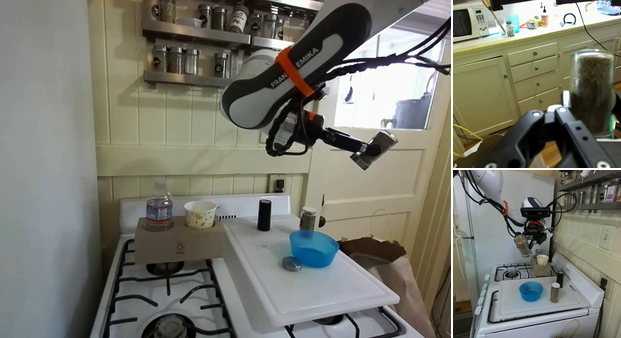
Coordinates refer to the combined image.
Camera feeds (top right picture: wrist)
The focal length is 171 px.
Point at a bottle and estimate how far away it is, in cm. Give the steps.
Pixel: (593, 79)
Opposite edges: (569, 93), (614, 93)
Size in pixels = 614 − 569 = 45 px
Physical size ≈ 4.3 cm
Distance from the camera = focal length × physical size / size in pixels = 171 × 4.3 / 45 = 16.3 cm
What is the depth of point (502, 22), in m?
1.556
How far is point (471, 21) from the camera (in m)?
1.312
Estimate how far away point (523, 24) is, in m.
1.634
